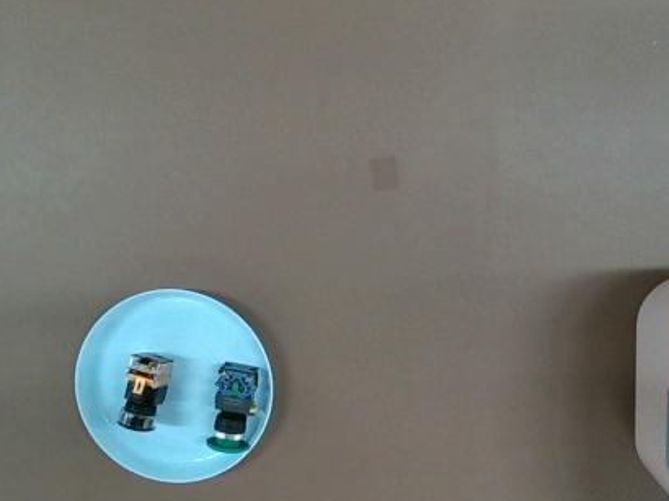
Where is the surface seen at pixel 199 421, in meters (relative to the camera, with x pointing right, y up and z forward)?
(-0.129, -0.165, 0.600)

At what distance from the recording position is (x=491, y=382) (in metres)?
0.59

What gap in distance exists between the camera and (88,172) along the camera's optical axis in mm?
589

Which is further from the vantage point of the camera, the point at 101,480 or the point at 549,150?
the point at 101,480

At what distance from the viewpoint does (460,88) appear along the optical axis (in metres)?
0.57

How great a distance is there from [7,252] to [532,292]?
0.49 meters

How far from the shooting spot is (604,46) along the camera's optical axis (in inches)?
22.13

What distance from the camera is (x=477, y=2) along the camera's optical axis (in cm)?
56.4

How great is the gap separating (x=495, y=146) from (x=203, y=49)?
10.79 inches

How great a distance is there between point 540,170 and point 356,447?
0.31 meters

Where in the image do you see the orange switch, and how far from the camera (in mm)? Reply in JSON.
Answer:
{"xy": [146, 389], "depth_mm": 564}

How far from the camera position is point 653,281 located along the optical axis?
0.57 meters

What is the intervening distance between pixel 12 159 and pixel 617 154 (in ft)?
1.81

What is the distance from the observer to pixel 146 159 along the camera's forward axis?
1.922ft

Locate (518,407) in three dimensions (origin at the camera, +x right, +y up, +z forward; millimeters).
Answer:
(175, -149, 588)

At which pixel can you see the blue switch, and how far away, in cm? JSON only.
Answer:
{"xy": [235, 405], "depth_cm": 56.8}

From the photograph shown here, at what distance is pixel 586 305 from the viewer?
579 mm

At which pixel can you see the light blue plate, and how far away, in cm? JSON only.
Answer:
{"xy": [172, 462], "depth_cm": 60.1}

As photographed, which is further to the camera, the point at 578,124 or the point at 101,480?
the point at 101,480
